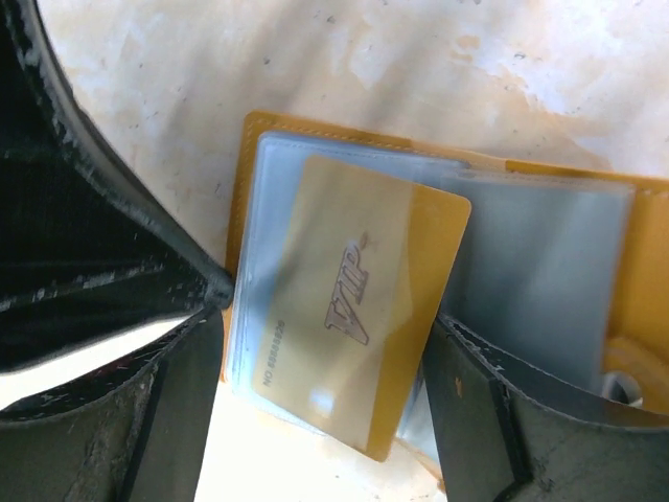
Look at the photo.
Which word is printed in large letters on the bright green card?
The card is gold, not green; it says VIP

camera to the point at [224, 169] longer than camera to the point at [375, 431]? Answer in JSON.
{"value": true}

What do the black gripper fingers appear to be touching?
A card holder with a card in it

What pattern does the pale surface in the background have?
It is mottled with small dark specks and tan patches.

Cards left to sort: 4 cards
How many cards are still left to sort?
4 cards

